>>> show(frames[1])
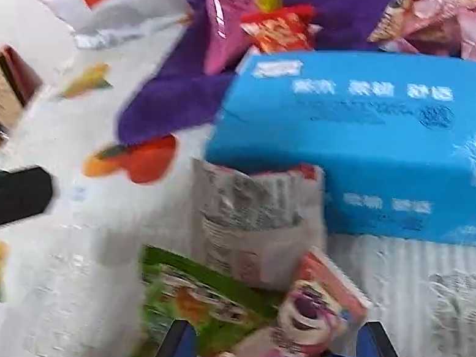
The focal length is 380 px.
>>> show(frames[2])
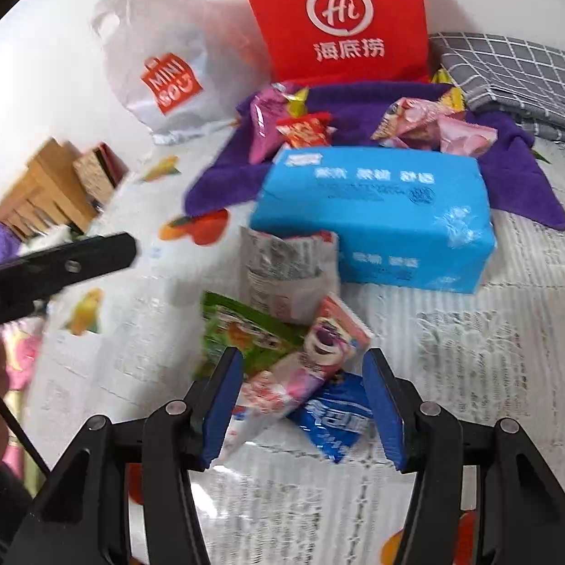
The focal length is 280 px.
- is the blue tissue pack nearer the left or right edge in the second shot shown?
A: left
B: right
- B: right
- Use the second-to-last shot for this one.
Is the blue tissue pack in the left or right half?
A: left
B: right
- B: right
